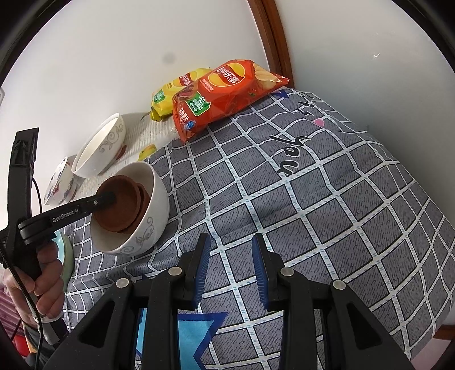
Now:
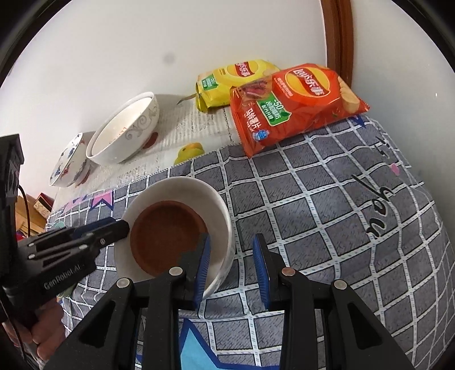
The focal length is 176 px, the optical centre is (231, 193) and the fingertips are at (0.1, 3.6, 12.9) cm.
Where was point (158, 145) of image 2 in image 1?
[126, 154]
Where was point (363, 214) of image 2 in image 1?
[274, 160]
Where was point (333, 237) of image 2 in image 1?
[245, 183]
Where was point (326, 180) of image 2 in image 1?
[244, 145]
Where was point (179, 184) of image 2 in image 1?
[131, 169]
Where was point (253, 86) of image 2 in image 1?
[183, 90]
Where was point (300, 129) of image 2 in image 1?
[222, 113]
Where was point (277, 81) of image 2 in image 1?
[202, 82]
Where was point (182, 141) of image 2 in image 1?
[143, 147]
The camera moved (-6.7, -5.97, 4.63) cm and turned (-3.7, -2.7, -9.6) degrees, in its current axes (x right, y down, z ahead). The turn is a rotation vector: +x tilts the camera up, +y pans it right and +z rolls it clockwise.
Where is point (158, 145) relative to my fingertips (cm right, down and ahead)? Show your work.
Match in image 1: (126, 154)
Lens distortion: too large to triangulate
Depth by eye: about 30.2 cm
Right of the camera: about -13.7 cm
Down from the camera: about -9.1 cm
Offset = (right, down, depth) - fingertips = (-13.7, -9.1, 30.2) - (0.1, 3.6, 12.9) = (-13.8, -12.7, 17.3) cm
Would the fingertips close on that exact spot? no
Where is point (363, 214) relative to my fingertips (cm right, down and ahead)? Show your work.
Match in image 1: (274, 160)
Lens distortion: too large to triangulate
Depth by eye: about 13.5 cm
Right of the camera: about 13.0 cm
Down from the camera: about 2.0 cm
Offset = (right, down, depth) - fingertips = (13.0, 2.0, 13.5) - (0.1, 3.6, 12.9) = (12.9, -1.6, 0.6) cm
Would the fingertips close on that exact spot? no
